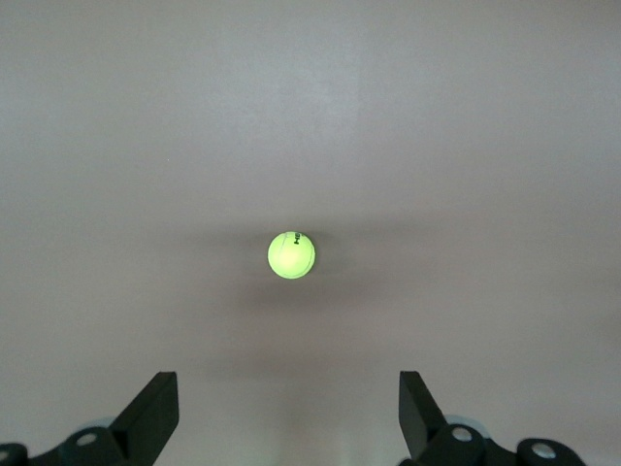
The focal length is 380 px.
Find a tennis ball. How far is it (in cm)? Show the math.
Pixel: (292, 249)
Endpoints: (291, 231), (291, 278)
Size in the image = 278 - 231 = 47 px
Physical size ≈ 6.2 cm
Depth = focal length · physical size / size in the image = 380 · 6.2 / 47 = 50.1 cm
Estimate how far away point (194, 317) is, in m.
0.59
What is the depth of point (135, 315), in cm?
58.5
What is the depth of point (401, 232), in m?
0.56
